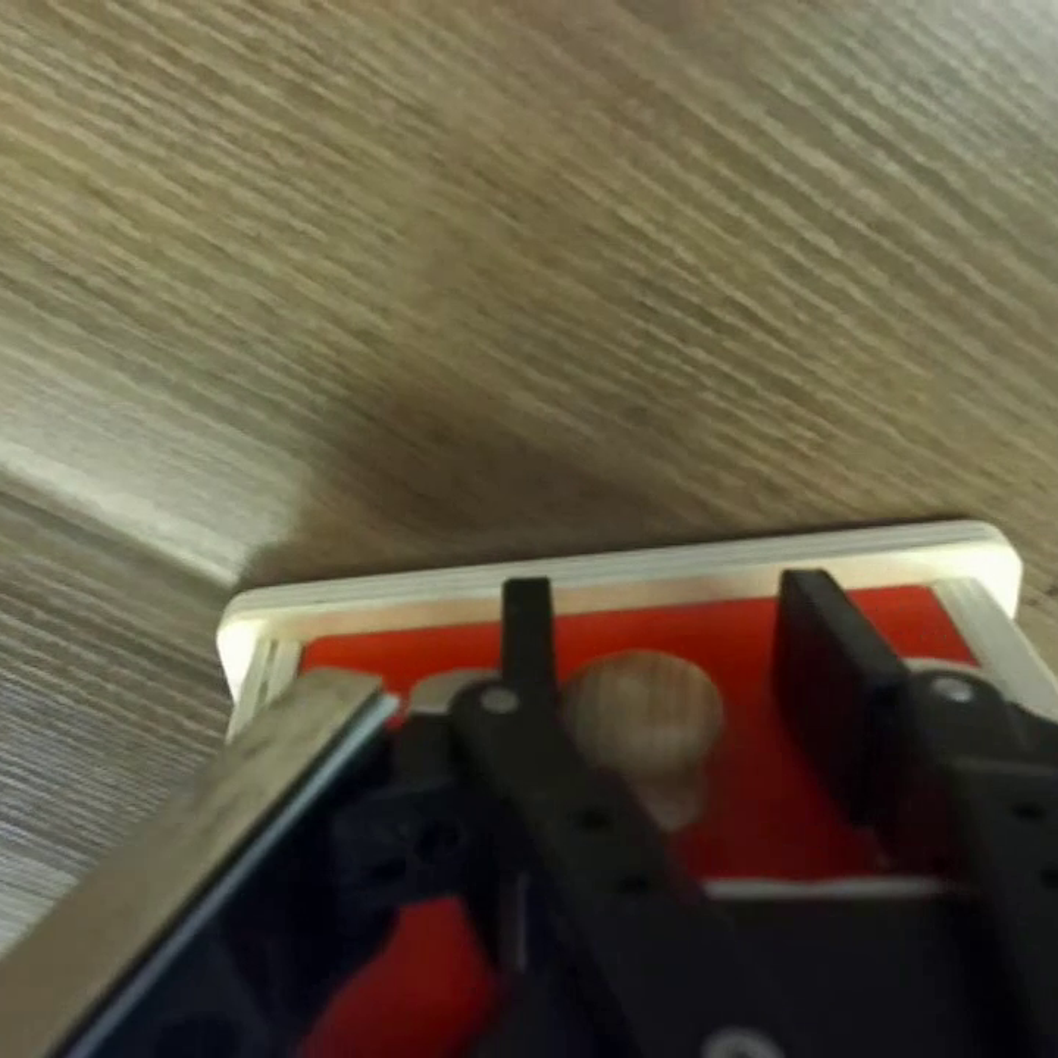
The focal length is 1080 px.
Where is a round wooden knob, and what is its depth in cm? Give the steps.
Pixel: (651, 716)
Edges: (592, 661), (706, 773)
Apparent span = √((706 - 592)² + (773 - 661)²) = 160 px
True span ≈ 2.4 cm
Distance = focal length × true span / apparent span = 1080 × 2.4 / 160 = 16.2 cm
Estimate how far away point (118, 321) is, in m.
0.18
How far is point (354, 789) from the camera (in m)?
0.11
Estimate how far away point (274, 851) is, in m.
0.10
